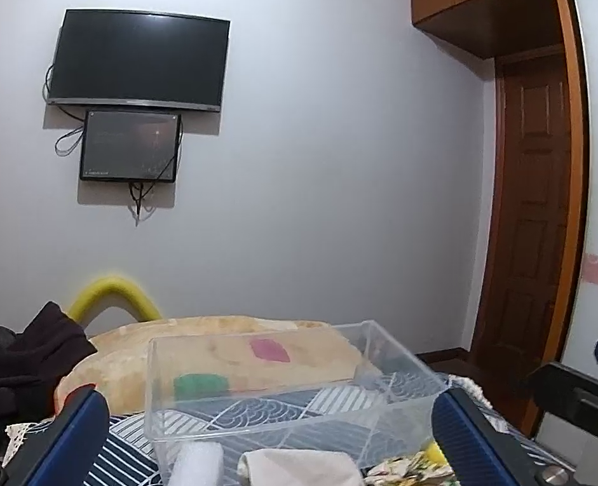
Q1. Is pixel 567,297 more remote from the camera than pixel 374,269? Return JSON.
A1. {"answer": false}

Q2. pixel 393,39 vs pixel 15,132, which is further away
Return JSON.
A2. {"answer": "pixel 393,39"}

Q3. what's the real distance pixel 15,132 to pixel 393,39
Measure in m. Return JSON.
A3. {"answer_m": 1.93}

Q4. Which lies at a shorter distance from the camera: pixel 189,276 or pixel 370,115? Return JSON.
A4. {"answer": "pixel 189,276"}

